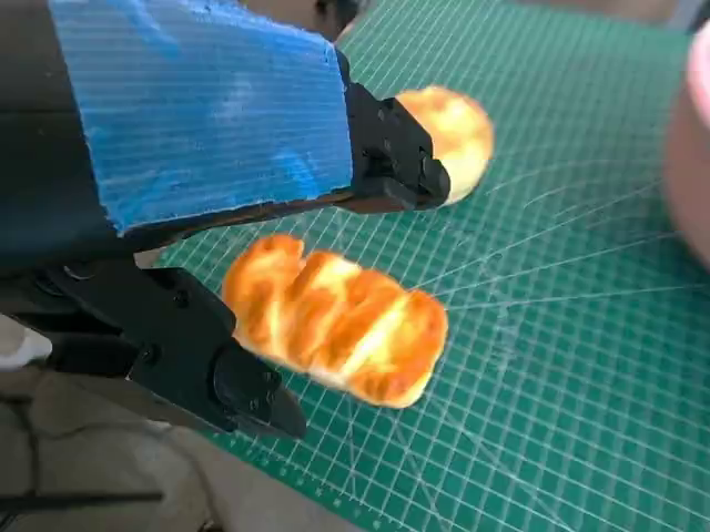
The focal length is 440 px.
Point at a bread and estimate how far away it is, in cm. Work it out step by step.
Pixel: (334, 320)
Edges: (226, 273), (434, 364)
Size in pixels = √((434 − 226)² + (364 − 273)²) = 227 px
Physical size ≈ 10.5 cm
Depth = focal length × physical size / size in pixels = 440 × 10.5 / 227 = 20.4 cm
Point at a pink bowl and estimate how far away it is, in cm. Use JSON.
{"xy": [689, 133], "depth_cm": 18.4}
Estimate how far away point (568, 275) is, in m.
0.247
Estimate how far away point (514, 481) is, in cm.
19.5
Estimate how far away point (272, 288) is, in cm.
20.0
